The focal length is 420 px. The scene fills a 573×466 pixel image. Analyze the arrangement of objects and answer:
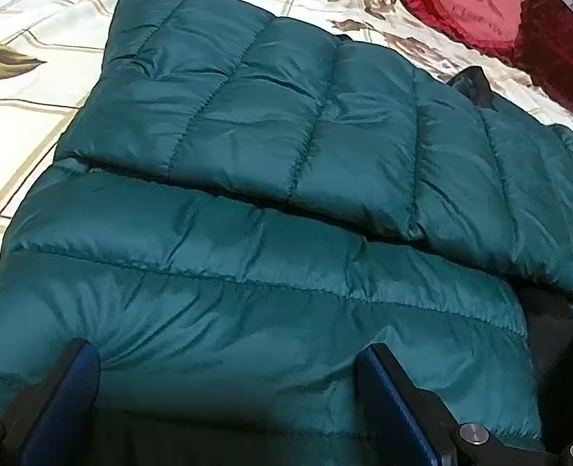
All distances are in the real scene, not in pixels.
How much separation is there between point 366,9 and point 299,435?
2.757ft

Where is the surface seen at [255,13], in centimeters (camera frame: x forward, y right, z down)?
(22.8, -1.5, -13.3)

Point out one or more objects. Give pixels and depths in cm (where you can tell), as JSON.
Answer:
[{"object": "dark maroon cushion", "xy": [563, 42]}, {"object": "dark green quilted jacket", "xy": [266, 278], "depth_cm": 13.5}]

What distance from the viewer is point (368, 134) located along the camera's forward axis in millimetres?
175

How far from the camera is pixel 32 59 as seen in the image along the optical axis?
25.1 centimetres

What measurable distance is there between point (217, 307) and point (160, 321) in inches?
0.71

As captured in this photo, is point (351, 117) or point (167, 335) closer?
point (167, 335)

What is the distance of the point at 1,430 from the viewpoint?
0.06 m

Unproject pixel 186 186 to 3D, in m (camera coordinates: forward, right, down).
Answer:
(0.151, -0.037, -0.017)

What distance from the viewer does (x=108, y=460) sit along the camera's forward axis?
0.285 ft

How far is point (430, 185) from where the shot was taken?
0.17 metres

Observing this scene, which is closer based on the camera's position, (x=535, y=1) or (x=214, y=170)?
(x=214, y=170)

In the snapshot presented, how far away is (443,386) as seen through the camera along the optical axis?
0.414 ft

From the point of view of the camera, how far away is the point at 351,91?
192mm

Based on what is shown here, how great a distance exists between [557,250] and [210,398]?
17.0cm

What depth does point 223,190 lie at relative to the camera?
15.2 cm

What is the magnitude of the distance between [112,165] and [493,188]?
168 mm

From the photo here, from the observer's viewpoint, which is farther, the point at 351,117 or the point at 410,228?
the point at 351,117
